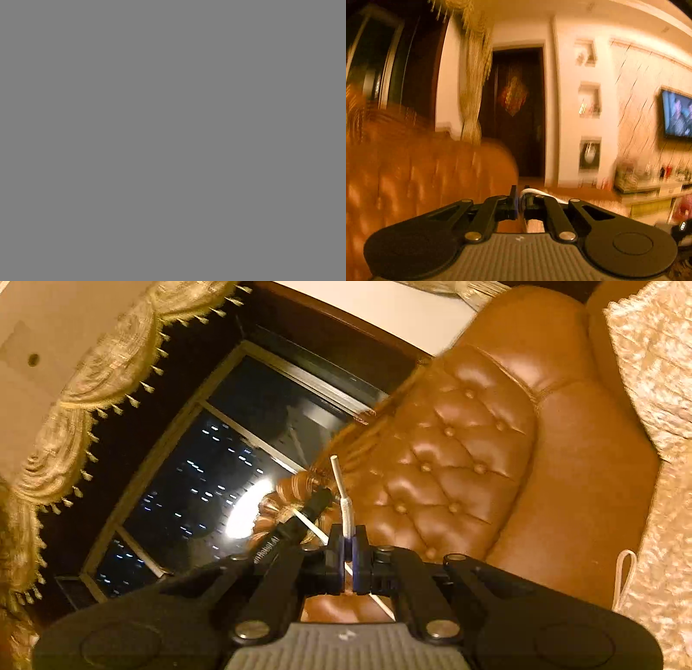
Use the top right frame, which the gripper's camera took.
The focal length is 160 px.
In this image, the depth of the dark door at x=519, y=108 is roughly 1.92 m.
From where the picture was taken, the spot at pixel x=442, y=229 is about 0.06 m away.
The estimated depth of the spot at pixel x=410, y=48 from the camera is 1.09 m.
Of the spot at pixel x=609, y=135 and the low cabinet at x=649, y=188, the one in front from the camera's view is the low cabinet at x=649, y=188.
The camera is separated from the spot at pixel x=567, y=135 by 1.71 m.
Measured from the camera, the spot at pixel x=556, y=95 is 1.72 m away.
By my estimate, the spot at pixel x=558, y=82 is 1.65 m from the camera.
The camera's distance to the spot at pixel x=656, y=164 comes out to 1.53 m.
